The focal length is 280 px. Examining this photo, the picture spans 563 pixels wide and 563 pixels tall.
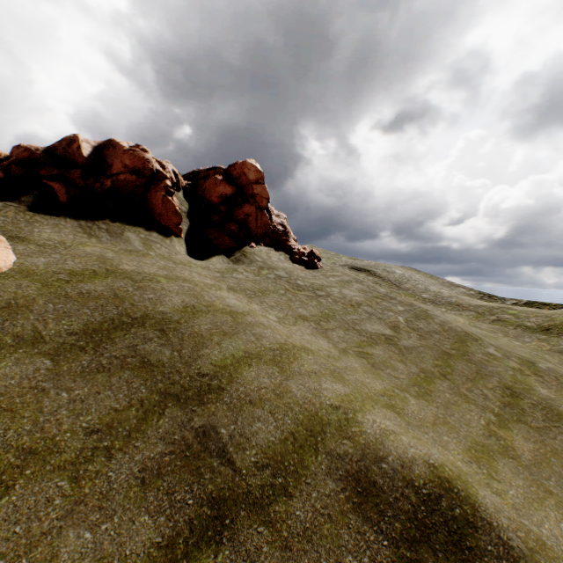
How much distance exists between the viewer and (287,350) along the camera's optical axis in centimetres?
1125

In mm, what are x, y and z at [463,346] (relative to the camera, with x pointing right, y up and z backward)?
(11474, -4084, -17781)

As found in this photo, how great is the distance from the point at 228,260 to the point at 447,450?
17.7 metres

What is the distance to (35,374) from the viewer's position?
300 inches

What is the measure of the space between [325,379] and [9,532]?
832 centimetres

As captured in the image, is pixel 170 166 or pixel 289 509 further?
pixel 170 166

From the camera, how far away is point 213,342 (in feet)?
33.7

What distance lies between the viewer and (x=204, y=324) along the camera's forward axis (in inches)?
435

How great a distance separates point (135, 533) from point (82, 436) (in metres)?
2.59

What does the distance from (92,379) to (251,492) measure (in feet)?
17.6

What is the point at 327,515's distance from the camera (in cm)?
636

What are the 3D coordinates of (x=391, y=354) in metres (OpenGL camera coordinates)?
(5.96, -4.00, -15.31)

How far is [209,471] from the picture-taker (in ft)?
21.8

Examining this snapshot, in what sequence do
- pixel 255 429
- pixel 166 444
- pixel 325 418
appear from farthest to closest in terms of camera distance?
pixel 325 418, pixel 255 429, pixel 166 444

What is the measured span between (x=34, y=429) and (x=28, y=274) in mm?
6288

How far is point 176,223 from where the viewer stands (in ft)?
65.5

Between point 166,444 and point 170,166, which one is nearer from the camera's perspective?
point 166,444

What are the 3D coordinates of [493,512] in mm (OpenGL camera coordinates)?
(5202, -5678, -6922)

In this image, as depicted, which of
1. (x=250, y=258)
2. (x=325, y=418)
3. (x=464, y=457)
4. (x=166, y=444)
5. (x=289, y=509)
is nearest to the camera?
(x=289, y=509)

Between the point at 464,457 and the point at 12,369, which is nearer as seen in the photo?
the point at 12,369

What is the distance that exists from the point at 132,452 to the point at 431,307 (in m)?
36.0

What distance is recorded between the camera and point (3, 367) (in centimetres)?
745

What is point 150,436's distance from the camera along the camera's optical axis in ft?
23.5
